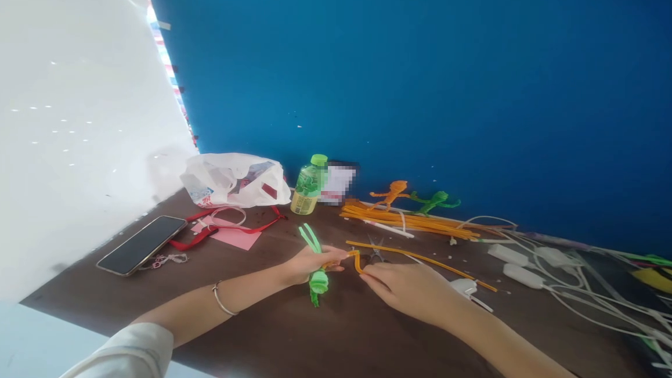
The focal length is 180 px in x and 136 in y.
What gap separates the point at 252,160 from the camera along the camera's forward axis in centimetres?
36.4

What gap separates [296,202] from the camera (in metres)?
0.447

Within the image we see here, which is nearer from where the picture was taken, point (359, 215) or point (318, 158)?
point (318, 158)

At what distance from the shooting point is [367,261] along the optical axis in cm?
41.3

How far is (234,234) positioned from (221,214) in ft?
0.273

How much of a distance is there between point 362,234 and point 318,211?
0.128 meters

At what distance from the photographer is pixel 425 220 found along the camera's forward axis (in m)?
0.575

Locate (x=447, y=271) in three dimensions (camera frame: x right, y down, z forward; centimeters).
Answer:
(22.0, 22.8, 45.4)

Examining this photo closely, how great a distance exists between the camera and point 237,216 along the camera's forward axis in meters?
0.409

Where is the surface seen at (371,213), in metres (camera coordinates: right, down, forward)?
(0.091, 0.087, 0.543)

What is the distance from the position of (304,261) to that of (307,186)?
192mm

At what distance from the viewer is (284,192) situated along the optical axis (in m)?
0.344

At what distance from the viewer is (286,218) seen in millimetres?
448

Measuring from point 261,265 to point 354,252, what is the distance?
18.1 cm

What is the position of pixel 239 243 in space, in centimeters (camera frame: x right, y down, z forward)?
(-19.9, 15.5, 34.8)

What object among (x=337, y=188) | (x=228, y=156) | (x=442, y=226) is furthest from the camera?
(x=442, y=226)

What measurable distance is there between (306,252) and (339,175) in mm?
281

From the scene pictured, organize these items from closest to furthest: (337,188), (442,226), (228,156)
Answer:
(228,156) < (337,188) < (442,226)

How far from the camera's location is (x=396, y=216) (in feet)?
1.829

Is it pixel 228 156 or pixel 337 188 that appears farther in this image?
pixel 337 188

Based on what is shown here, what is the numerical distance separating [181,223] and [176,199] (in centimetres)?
12.9

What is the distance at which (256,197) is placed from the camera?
39.4 cm
